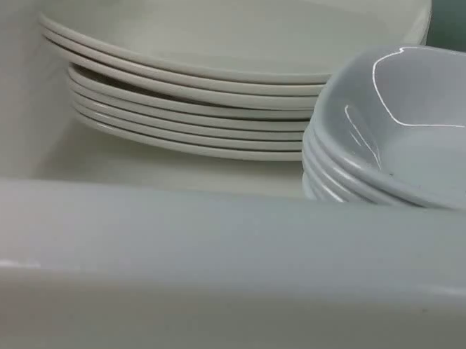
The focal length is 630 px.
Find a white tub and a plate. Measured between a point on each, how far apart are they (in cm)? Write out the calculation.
White tub: at (111, 317), depth ≈ 12.7 cm
Plate: at (243, 19), depth ≈ 43.8 cm
Offset across the image ≈ 15.6 cm
Depth offset = 43.8 - 12.7 = 31.1 cm
Distance = √(offset across the image² + depth offset²) = √(15.6² + 31.1²) = 34.8 cm
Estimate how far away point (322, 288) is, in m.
0.123
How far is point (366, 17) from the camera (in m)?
0.457
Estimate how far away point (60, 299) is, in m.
0.125
